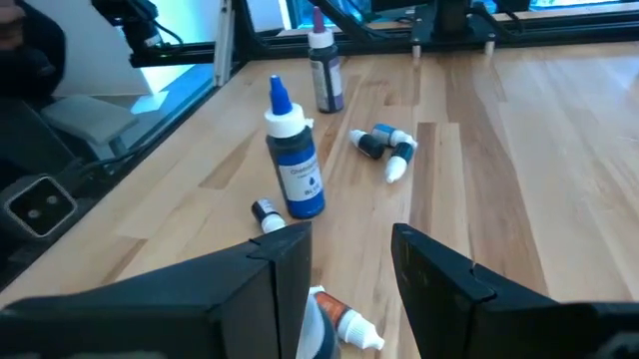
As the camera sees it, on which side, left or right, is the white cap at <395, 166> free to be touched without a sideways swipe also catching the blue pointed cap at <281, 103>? Right
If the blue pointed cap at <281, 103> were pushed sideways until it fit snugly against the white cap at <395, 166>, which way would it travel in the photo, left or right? Right
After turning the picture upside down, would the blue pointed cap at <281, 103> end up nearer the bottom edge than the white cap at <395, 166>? Yes
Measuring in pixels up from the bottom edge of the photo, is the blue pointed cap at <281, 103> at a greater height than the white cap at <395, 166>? Yes
